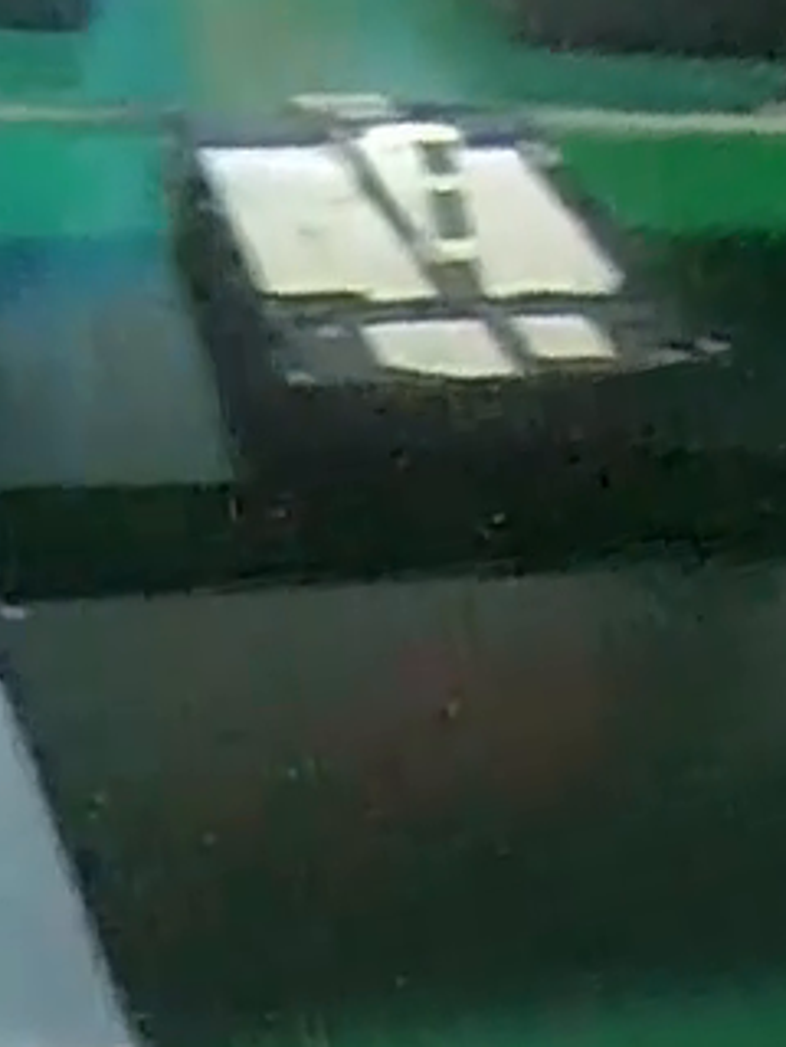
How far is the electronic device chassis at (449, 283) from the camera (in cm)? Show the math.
Opposite edges: (201, 332), (726, 336)
Real size: about 19.7 cm
Size in pixels = sqrt((726 - 201)^2 + (336 - 332)^2) = 525 px
Focal length: about 1970 px
Depth = focal length * real size / size in pixels = 1970 * 19.7 / 525 = 73.9 cm
